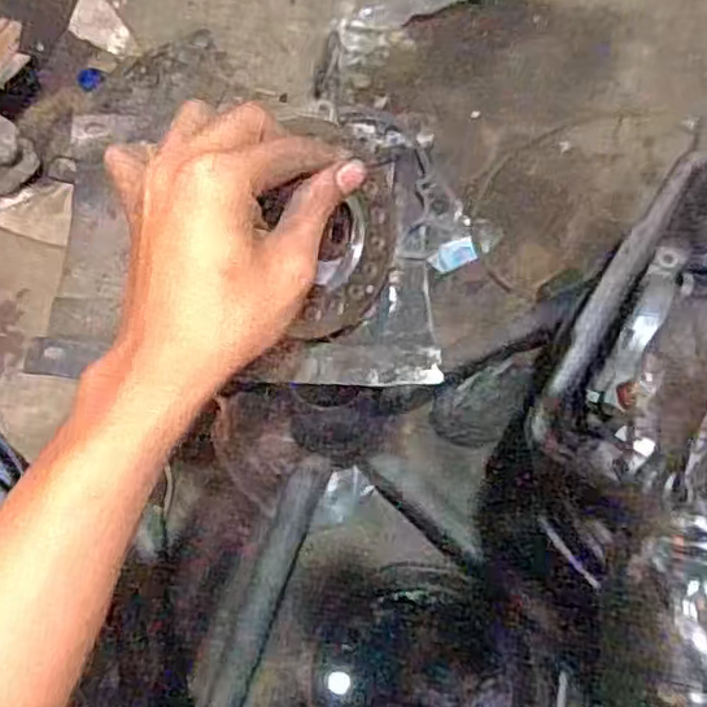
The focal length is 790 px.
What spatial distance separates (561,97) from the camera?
98.1 cm

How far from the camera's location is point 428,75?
0.993 m

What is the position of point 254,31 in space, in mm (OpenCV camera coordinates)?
(-132, -428, 1025)

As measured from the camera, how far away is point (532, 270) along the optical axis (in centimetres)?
90.5

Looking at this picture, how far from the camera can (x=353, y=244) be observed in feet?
1.415

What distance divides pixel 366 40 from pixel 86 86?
364mm

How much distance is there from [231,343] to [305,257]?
1.93 inches

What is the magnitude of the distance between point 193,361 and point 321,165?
103 mm

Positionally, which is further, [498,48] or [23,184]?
[498,48]

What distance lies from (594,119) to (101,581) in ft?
2.787

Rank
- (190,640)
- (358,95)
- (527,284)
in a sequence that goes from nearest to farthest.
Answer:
(190,640)
(527,284)
(358,95)

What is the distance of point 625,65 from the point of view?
0.995 m

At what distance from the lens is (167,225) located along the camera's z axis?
30.6cm

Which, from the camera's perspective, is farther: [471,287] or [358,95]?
[358,95]

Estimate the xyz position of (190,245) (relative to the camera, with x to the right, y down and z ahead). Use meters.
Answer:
(-0.064, -0.042, 0.305)

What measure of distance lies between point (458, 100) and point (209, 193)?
0.752 metres

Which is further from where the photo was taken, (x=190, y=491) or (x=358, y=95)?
(x=358, y=95)

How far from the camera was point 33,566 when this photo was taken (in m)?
0.292

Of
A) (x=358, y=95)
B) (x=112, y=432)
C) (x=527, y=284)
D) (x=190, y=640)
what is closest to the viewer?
(x=112, y=432)

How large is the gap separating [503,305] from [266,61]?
1.479 feet

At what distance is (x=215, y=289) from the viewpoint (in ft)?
1.011

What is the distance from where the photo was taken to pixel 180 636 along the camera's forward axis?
728mm

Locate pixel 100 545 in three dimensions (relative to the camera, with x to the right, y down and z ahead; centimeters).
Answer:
(-9.9, 7.4, 30.5)
